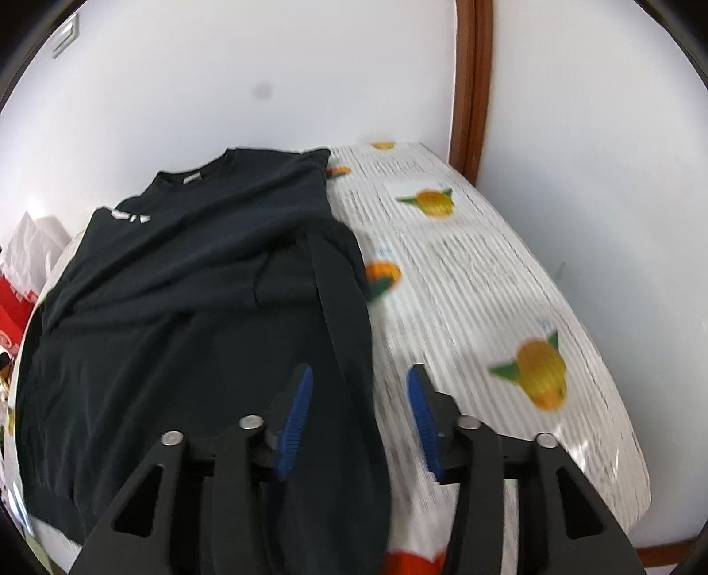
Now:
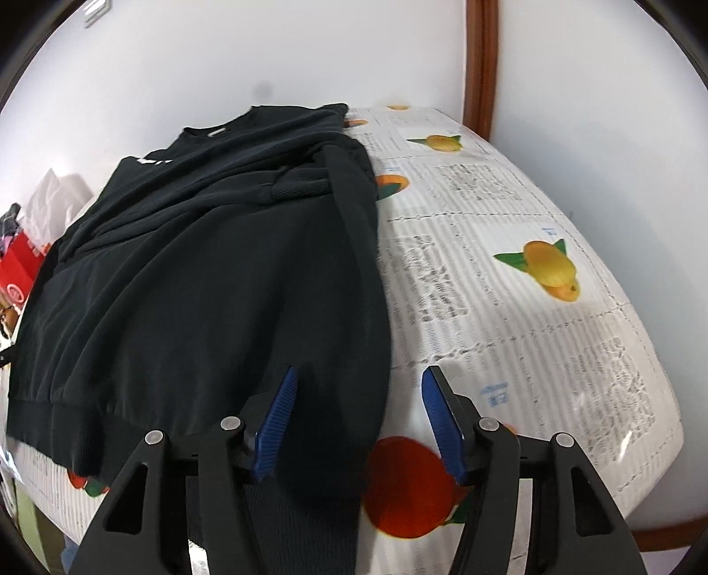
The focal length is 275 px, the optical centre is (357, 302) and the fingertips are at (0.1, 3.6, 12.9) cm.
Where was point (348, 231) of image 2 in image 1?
[339, 360]
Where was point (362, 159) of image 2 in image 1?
[350, 249]
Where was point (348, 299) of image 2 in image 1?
[349, 446]
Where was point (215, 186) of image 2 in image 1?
[195, 280]
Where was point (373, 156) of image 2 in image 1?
[361, 230]
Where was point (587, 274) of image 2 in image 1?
[575, 367]
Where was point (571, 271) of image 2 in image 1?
[560, 371]
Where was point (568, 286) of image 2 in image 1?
[555, 391]
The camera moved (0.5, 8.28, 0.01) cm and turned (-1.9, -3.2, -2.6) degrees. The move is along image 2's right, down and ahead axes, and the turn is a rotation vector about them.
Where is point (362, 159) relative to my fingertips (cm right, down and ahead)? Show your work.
Match in image 1: (350, 249)
Lens distortion: too large to triangulate
Depth by eye: about 24.5 cm
Right of the camera: about 0.5 cm
Down from the camera: about -14.2 cm
Offset = (right, down, depth) - fingertips = (0.5, -14.2, 24.5) - (0.1, 3.6, 12.9) = (0.4, -17.8, 11.6) cm
Would closing now pinch that exact spot? no
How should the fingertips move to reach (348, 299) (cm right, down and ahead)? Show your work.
Match in image 1: (349, 446)
Lens distortion: too large to triangulate
Depth by eye: about 15.6 cm
Right of the camera = (x - centre x) * depth / focal length = (348 - 357) * 15.6 / 275 = -0.5 cm
Down from the camera = (y - centre y) * depth / focal length = (299 - 302) * 15.6 / 275 = -0.2 cm
Offset = (right, down, depth) - fingertips = (-0.5, -0.2, 15.6) - (0.1, 3.6, 12.9) = (-0.6, -3.8, 2.7) cm
Would closing now pinch that exact spot? no
